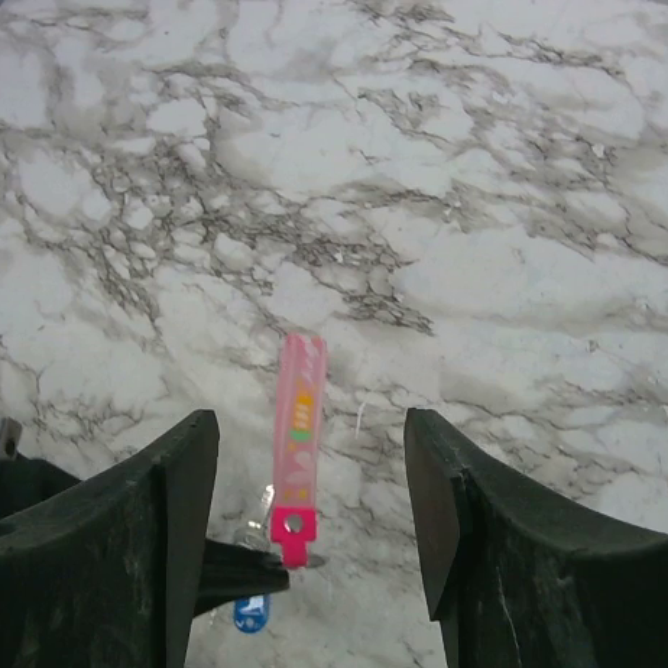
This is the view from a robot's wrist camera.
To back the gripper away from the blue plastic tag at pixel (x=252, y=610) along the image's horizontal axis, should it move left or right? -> right
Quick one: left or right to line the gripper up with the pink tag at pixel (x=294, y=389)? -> left
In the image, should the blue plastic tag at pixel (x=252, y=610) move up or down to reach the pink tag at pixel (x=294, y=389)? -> up
